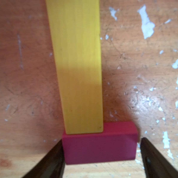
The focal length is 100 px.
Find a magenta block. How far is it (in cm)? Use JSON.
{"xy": [99, 143], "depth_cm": 8.0}
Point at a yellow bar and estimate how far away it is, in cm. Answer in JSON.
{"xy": [78, 66], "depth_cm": 6.4}
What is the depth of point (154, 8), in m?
0.069
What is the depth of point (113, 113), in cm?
8.9
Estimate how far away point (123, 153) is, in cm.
8.4
